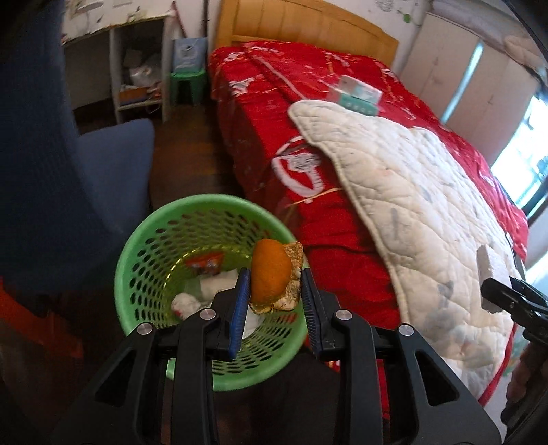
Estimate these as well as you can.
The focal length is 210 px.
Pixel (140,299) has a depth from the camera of 252 mm.
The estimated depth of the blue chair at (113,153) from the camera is 350 mm.
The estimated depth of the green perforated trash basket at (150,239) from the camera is 276 mm.
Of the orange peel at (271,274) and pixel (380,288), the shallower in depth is the orange peel at (271,274).
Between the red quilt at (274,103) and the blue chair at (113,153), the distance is 474 mm.
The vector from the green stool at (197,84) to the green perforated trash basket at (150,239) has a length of 1488 mm.
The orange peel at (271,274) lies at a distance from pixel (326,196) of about 274 mm.
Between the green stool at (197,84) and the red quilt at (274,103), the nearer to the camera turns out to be the red quilt.
